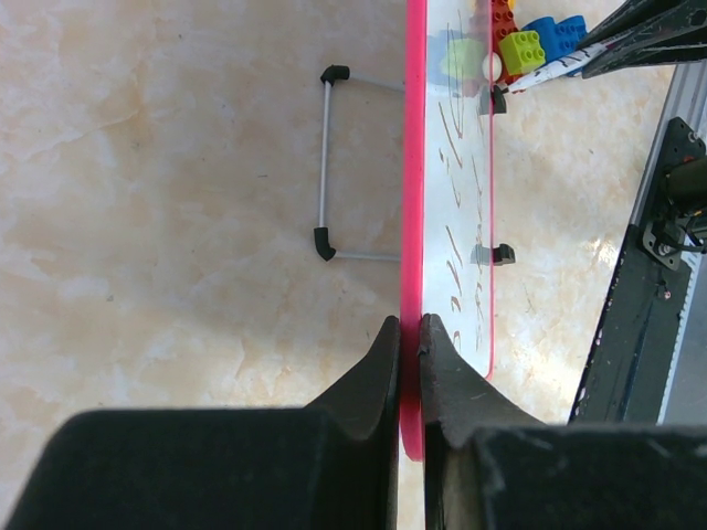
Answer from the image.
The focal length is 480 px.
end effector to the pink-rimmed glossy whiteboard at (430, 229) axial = 2.6cm.
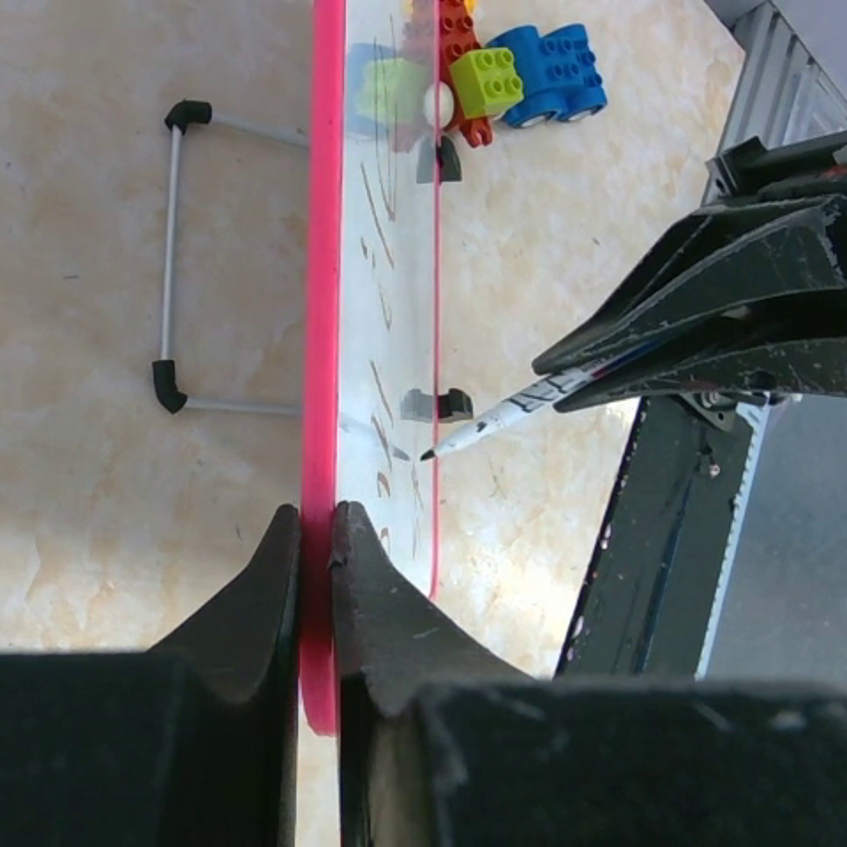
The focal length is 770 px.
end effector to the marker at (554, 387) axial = 11.1cm.
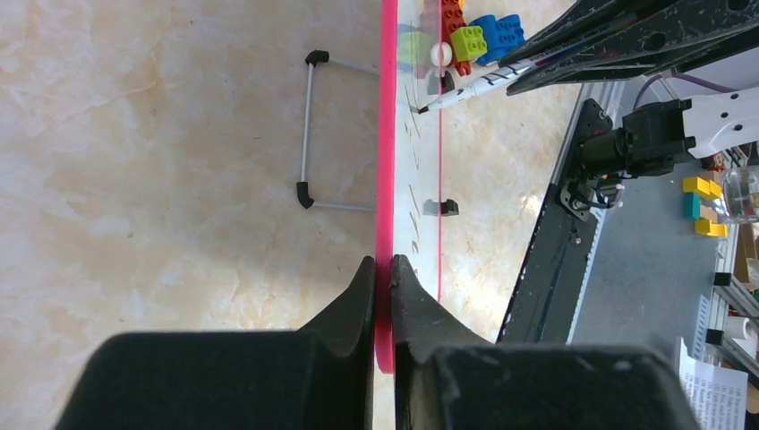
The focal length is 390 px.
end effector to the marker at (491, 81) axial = 12.6cm.
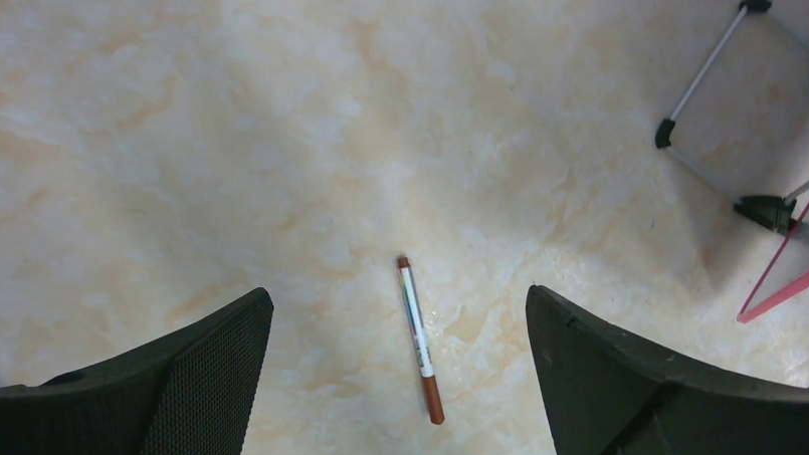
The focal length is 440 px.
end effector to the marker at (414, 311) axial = 10.6cm.
